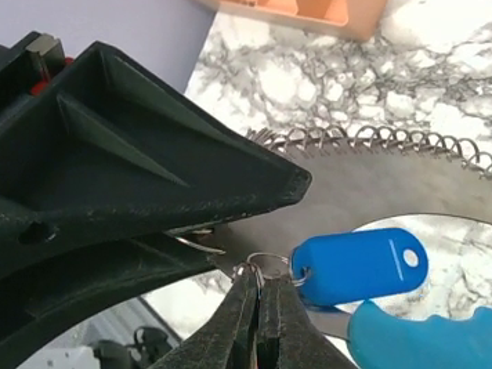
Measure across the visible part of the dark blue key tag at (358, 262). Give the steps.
Physical size ~ 2.1 cm
Endpoints: (353, 232), (365, 299)
Size in pixels = sqrt((365 - 353)**2 + (299 - 232)**2) = 68 px
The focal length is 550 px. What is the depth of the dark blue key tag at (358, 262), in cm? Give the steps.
Distance = focal length * physical size / size in pixels = 550 * 2.1 / 68 = 17.0 cm
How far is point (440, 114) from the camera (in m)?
0.512
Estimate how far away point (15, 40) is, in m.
0.688
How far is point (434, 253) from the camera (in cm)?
48.8
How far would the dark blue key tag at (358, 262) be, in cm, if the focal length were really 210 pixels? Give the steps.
Distance = focal length * physical size / size in pixels = 210 * 2.1 / 68 = 6.5 cm
